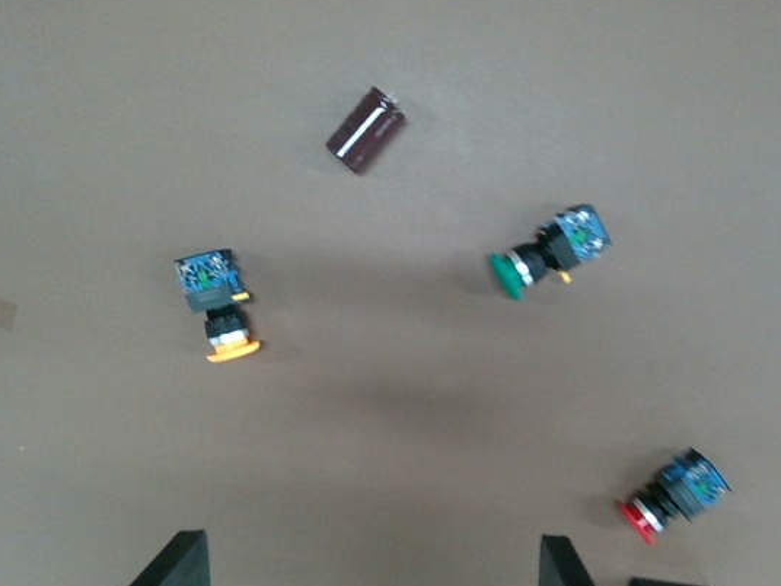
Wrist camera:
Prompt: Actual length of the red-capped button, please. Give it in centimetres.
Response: 7.7cm

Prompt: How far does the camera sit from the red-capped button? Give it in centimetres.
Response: 43.4cm

